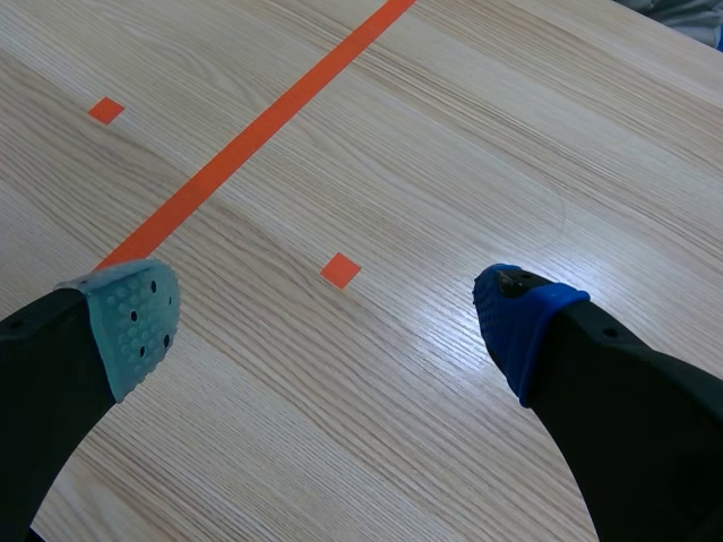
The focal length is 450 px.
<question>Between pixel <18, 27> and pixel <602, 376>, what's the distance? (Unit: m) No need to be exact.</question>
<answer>The distance is about 0.48 m.</answer>
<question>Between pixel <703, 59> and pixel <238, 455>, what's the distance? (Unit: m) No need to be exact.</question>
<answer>The distance is about 0.51 m.</answer>
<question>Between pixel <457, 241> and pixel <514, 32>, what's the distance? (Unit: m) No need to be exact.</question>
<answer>The distance is about 0.23 m.</answer>
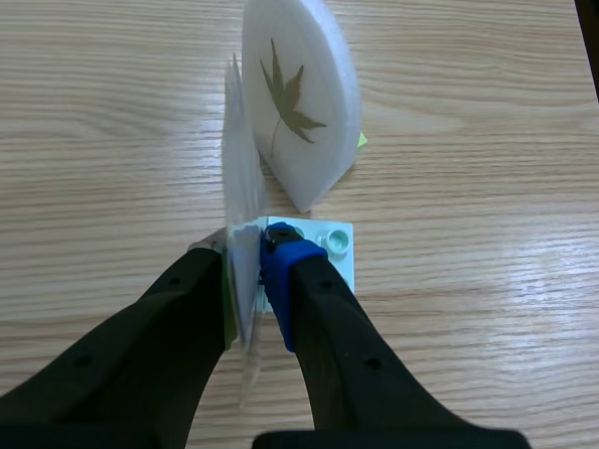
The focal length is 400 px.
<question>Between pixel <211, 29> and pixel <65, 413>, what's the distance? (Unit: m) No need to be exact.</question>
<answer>The distance is about 0.19 m.</answer>
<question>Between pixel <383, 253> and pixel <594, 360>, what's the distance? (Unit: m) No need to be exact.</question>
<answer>The distance is about 0.12 m.</answer>
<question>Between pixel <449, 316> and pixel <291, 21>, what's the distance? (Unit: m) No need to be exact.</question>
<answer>The distance is about 0.15 m.</answer>
